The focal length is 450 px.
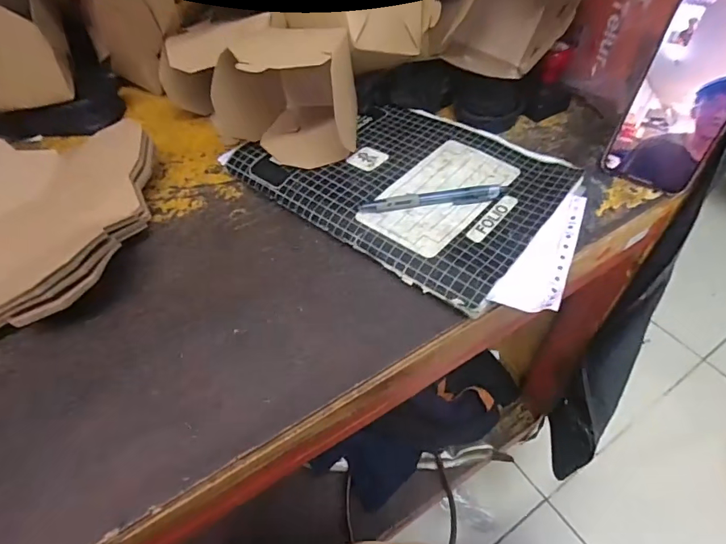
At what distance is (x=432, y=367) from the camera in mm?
373

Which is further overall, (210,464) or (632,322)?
(632,322)

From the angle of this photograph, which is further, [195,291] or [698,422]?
[698,422]

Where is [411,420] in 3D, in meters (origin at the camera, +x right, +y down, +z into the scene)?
(0.087, 0.270, 0.823)

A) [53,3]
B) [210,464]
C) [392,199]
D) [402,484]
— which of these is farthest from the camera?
[402,484]

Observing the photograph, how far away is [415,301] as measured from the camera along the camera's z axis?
14.54 inches

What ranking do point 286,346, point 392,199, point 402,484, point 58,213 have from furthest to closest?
point 402,484 → point 58,213 → point 392,199 → point 286,346

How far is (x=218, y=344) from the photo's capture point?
1.191 feet

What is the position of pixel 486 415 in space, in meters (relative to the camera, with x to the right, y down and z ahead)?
(0.222, 0.258, 0.812)

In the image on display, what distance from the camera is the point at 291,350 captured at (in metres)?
0.362

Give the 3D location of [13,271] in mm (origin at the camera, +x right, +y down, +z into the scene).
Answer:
(-309, -1, 400)

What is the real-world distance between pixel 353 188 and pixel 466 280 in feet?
0.485

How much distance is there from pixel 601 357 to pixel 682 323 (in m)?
0.838

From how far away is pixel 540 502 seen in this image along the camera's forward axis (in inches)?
39.20

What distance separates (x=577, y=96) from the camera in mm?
537

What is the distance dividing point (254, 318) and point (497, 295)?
0.647ft

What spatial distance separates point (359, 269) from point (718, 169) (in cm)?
35.4

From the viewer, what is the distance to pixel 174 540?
1.081 feet

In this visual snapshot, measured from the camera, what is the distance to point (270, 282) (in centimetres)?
39.6

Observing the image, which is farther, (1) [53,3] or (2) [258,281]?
(1) [53,3]

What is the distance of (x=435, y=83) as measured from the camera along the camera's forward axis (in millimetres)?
522

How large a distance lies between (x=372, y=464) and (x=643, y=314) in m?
0.510

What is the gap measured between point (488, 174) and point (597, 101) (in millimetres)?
178
